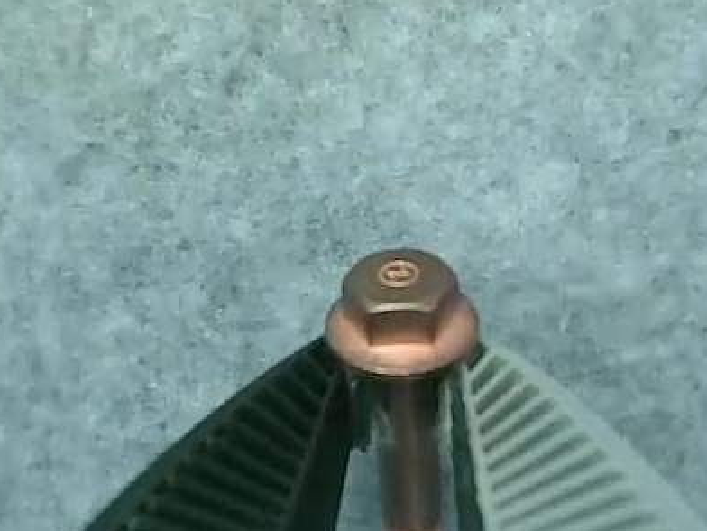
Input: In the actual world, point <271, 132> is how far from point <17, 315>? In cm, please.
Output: 5.8
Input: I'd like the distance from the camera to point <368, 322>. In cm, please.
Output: 10.7
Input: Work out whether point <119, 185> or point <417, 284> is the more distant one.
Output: point <119, 185>
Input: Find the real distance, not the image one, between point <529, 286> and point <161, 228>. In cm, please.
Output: 6.4
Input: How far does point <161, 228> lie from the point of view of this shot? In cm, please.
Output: 14.4
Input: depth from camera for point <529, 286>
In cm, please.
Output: 13.5
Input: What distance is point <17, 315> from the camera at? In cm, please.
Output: 15.3
